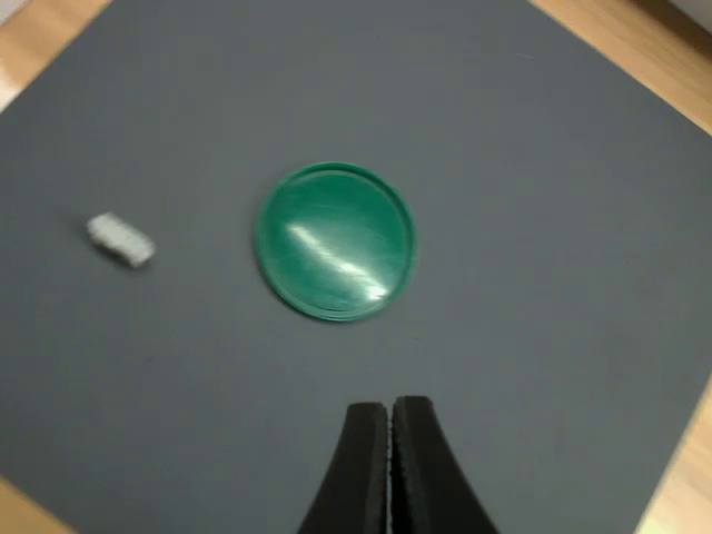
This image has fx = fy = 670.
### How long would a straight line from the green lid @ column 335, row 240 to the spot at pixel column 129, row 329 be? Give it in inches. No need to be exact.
5 inches.

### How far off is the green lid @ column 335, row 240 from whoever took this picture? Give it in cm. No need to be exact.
37 centimeters.

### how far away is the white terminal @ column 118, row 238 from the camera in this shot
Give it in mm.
338 millimeters.

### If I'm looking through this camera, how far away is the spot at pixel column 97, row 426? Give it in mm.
327 millimeters.

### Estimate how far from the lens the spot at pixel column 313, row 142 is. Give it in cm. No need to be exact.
38 centimeters.

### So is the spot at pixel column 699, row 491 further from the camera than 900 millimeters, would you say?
No.

